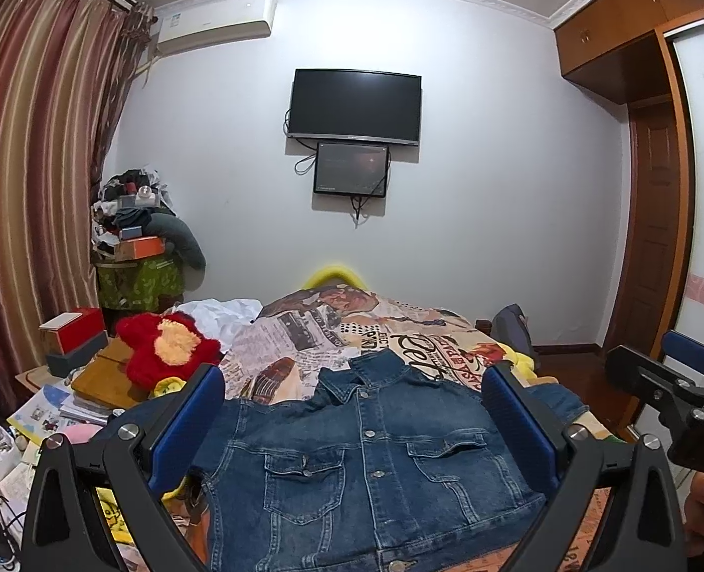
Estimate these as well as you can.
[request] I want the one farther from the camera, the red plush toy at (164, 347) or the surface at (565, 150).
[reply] surface at (565, 150)
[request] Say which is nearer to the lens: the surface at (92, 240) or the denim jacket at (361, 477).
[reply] denim jacket at (361, 477)
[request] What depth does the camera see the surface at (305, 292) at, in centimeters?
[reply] 111.2
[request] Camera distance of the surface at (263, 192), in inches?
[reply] 68.4
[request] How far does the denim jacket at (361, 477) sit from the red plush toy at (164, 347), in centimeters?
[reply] 56.4
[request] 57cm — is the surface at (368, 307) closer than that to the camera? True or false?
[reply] False.
